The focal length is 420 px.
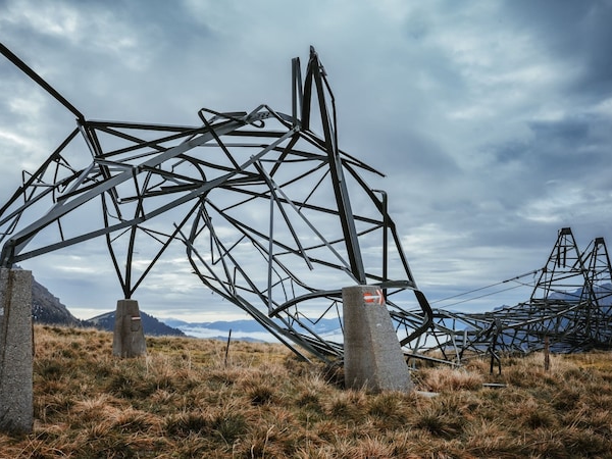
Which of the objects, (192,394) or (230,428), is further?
(192,394)

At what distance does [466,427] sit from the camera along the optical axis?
741cm

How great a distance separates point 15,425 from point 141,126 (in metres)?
6.41

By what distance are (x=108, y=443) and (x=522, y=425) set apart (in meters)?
6.90

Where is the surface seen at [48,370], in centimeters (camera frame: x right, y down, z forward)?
(-582, 318, 919)

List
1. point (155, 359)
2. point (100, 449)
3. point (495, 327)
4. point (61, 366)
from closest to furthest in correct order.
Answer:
point (100, 449), point (61, 366), point (155, 359), point (495, 327)

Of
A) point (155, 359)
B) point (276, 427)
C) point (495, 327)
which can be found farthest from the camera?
point (495, 327)

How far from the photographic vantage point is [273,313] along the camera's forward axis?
1055cm

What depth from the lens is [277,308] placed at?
10601 mm

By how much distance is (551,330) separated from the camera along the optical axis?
83.3 ft

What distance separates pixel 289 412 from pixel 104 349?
11.2 meters

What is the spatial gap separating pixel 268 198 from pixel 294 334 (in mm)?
4121

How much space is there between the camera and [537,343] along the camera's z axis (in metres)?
24.1

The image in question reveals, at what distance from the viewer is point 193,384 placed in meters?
8.62

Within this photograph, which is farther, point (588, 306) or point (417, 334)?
point (588, 306)

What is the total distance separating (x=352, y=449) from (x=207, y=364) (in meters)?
8.13

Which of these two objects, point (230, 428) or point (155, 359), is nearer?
point (230, 428)

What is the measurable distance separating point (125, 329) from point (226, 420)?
836 cm

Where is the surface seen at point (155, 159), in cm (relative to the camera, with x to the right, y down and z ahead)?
(-321, -149, 881)

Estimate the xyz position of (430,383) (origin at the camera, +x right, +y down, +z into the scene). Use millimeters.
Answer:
(3072, 3811, 10805)

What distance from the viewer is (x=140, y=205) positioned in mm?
12179

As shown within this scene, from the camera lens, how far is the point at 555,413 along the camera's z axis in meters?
8.82

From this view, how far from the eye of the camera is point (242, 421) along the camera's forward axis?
21.1ft
